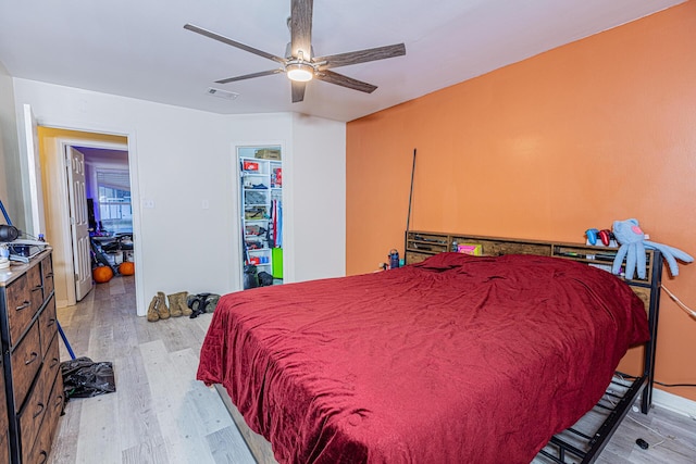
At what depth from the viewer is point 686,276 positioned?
1.89m

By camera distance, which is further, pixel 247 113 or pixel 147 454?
pixel 247 113

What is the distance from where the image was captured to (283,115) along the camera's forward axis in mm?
3967

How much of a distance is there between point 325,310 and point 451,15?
192 centimetres

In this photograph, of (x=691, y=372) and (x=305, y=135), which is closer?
(x=691, y=372)

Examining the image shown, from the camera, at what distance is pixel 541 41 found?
7.41 feet

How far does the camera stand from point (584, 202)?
224 cm

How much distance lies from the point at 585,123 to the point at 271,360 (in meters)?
2.54

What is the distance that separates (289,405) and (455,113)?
9.47 ft

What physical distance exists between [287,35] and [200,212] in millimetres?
2527

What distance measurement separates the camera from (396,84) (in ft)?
9.83

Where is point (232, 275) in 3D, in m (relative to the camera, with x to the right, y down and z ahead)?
(-1.52, 0.57, 4.18)

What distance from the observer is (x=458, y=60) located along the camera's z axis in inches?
99.2

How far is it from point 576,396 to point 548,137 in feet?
6.12

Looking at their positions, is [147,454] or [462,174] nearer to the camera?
[147,454]

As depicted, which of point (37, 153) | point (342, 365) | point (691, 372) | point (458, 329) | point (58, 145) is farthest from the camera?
point (58, 145)

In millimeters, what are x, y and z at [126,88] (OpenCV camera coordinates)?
(-2184, -1417, 3135)

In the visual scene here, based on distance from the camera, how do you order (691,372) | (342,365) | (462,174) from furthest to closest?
(462,174), (691,372), (342,365)

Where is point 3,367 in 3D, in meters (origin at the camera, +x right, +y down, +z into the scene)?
(-1.20, 0.47, 1.11)

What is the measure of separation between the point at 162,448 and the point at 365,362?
1318 mm

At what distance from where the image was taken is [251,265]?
4.84 m

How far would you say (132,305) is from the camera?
387 centimetres

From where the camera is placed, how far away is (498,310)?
166cm
